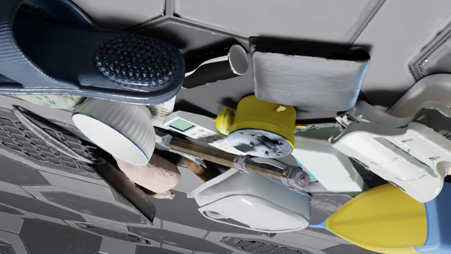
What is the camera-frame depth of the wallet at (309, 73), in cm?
42.9
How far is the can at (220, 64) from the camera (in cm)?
44.5
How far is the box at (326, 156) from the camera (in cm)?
60.5
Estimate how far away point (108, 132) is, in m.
0.550
